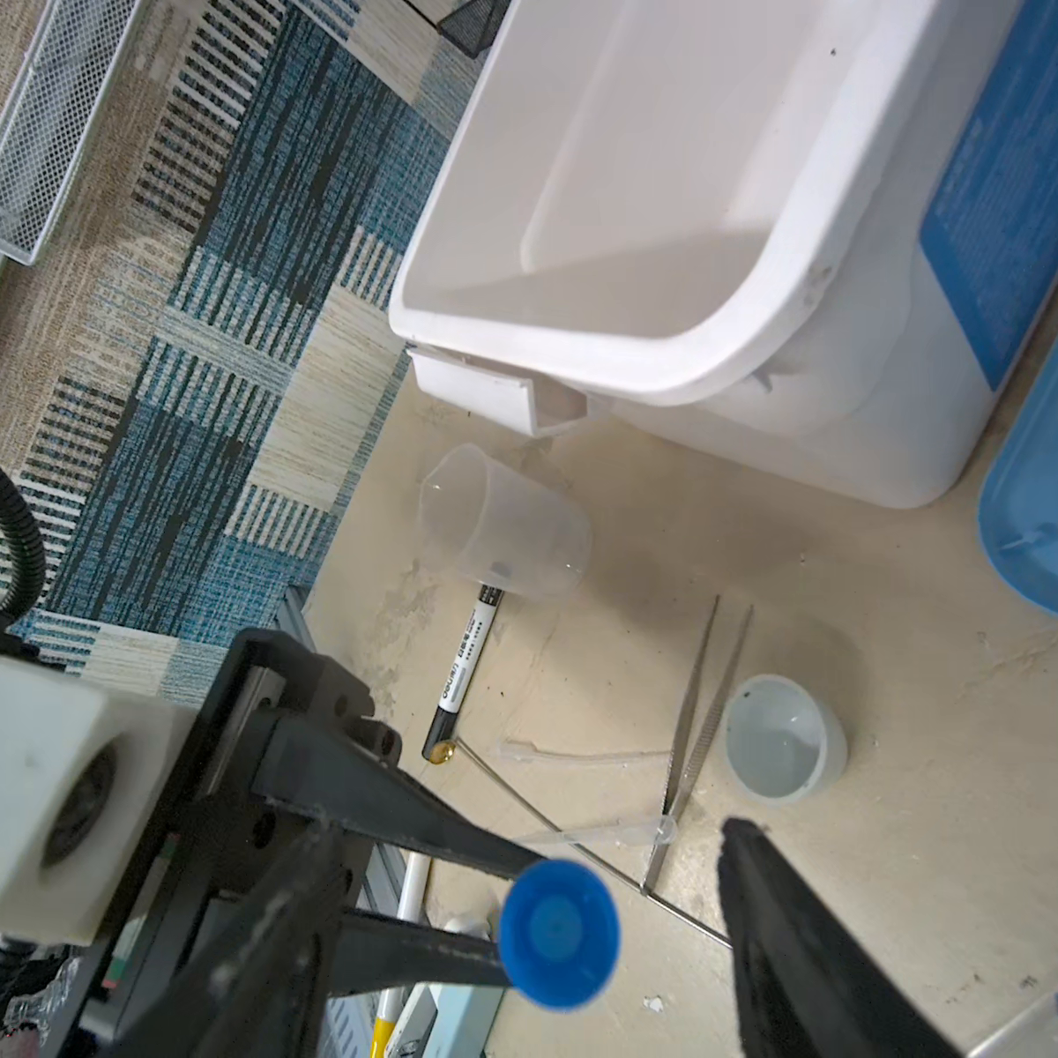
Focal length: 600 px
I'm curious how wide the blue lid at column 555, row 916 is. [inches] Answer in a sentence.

The physical width of the blue lid at column 555, row 916 comes out to 0.7 inches.

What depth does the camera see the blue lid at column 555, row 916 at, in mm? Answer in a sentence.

From the viewpoint of this photo, the blue lid at column 555, row 916 is 88 millimetres away.

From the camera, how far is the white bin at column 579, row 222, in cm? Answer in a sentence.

The distance from the camera to the white bin at column 579, row 222 is 33.1 centimetres.

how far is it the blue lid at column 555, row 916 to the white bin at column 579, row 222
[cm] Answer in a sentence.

A straight line from the blue lid at column 555, row 916 to the white bin at column 579, row 222 would be 32.2 centimetres long.

